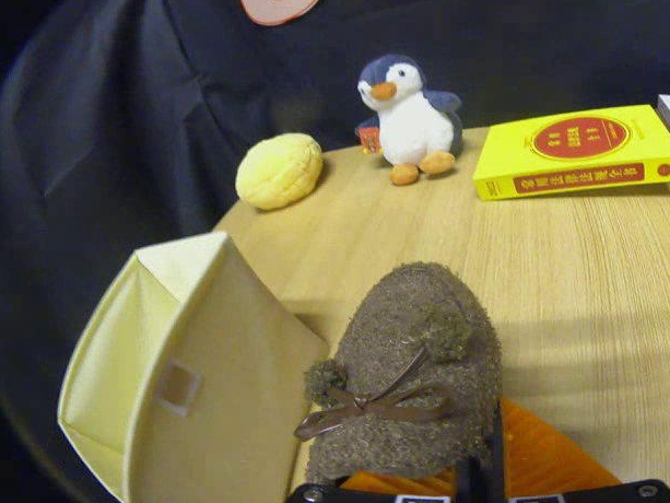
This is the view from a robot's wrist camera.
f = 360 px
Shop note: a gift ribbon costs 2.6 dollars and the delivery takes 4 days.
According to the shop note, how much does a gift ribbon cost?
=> A gift ribbon costs 2.6 dollars.
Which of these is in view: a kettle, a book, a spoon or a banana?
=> Book
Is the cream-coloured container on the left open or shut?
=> The cream-coloured container is open.
How far is pixel column 256, row 436 from me, looking through this camera?
=> About 25.9 centimetres.
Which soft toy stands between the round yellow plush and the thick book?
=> The penguin
